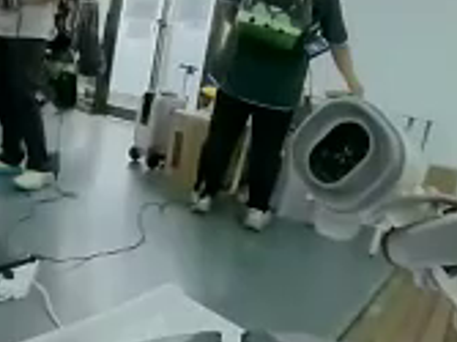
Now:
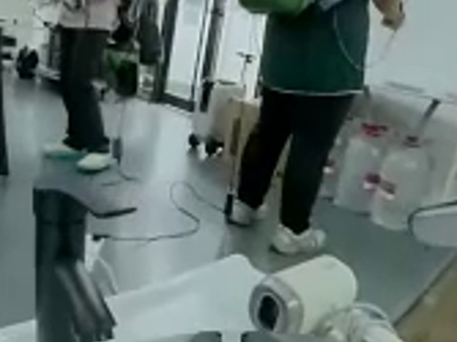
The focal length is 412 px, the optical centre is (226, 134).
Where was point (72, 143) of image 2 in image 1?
[6, 158]
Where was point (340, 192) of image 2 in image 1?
[284, 204]
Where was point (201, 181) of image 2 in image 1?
[144, 195]
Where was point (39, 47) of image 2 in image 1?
out of view
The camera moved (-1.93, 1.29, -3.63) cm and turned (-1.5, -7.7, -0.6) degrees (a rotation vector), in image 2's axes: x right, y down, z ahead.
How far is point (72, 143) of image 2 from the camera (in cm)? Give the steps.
In image 1: (6, 158)
Lens distortion: too large to triangulate
Depth: about 229.2 cm
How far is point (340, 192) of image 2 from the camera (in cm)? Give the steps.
In image 1: (284, 204)
Lens distortion: small
With the camera's turn undone = (284, 204) rotated by (1.5, 7.7, 0.6) degrees = (341, 196)
Disparity in y = 196 - 192 = 4 px, too small to triangulate
Depth: about 244.4 cm
